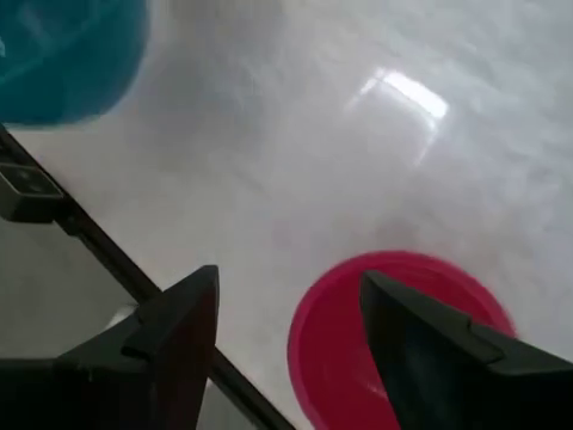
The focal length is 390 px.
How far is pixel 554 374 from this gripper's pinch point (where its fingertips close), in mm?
69

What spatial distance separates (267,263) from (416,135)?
0.425 feet

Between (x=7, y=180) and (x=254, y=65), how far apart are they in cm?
22.1

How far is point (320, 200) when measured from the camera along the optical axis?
0.878 feet

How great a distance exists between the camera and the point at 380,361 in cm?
9.3

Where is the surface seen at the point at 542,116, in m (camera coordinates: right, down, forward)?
(0.147, -0.057, 0.234)

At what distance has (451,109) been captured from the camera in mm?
249

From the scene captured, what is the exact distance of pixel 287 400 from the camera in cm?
25.8

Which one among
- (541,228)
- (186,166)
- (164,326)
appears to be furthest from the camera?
(186,166)

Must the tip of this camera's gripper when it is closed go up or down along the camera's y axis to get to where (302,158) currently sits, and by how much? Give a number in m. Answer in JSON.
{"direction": "up", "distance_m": 0.059}

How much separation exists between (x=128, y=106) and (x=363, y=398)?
11.42 inches

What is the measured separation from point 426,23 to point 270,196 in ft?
0.503

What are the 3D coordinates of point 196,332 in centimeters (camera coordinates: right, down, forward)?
(-1.8, 2.4, 7.7)

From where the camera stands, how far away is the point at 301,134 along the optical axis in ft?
0.909

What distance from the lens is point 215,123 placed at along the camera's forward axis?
30.0 cm

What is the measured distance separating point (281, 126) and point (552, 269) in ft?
0.613

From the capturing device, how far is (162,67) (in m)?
0.320

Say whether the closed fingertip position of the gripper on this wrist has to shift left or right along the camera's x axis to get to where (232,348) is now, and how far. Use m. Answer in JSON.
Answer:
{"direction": "left", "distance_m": 0.041}

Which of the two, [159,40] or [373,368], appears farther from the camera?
[159,40]

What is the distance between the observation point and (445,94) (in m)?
0.251

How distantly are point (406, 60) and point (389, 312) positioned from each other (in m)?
0.220

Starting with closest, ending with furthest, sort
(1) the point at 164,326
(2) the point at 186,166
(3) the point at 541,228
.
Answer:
(1) the point at 164,326
(3) the point at 541,228
(2) the point at 186,166

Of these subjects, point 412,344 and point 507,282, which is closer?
point 412,344

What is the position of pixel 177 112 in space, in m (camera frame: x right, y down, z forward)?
(-0.090, -0.084, 0.311)

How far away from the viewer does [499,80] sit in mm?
242

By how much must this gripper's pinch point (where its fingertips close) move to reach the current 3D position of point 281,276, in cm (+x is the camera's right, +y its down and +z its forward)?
(-0.5, 2.4, 16.1)

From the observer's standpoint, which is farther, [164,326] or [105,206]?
[105,206]
